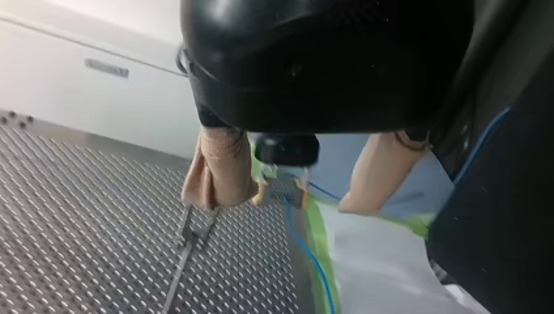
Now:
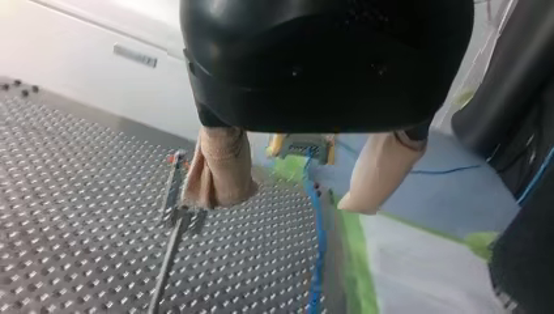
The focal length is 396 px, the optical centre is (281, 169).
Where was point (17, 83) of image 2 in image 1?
[12, 114]
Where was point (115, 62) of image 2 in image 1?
[87, 75]
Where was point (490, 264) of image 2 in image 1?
[427, 241]
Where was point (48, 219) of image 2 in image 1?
[72, 242]
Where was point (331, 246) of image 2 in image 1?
[298, 240]
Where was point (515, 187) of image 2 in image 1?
[451, 170]
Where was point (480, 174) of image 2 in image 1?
[422, 160]
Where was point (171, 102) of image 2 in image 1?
[145, 111]
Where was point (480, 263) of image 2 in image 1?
[418, 241]
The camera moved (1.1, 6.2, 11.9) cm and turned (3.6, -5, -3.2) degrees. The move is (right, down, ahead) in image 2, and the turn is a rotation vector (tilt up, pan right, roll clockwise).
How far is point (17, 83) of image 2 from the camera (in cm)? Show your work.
In image 1: (12, 114)
Lens distortion: small
Corrected for the turn = (12, 114) rotated by (-3.6, 5, 3.2) degrees = (64, 128)
Shift in x = 64 - 17 = 47 px
Pixels from centre = 64 - 281 = -217 px
Depth = (focal length * move right - pixels from centre * move ahead) / shift = (396 * 1.1 - (-217) * 11.9) / 47 = (435.6 - (-2582.3)) / 47 = 3017.9 / 47 = 64.2 cm
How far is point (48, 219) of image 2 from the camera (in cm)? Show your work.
In image 1: (72, 242)
Lens distortion: small
Corrected for the turn = (72, 242) rotated by (-3.6, 5, 3.2) degrees = (108, 254)
Shift in x = 108 - 48 = 60 px
Pixels from centre = 108 - 281 = -173 px
Depth = (focal length * move right - pixels from centre * move ahead) / shift = (396 * 1.1 - (-173) * 11.9) / 60 = (435.6 - (-2058.7)) / 60 = 2494.3 / 60 = 41.6 cm
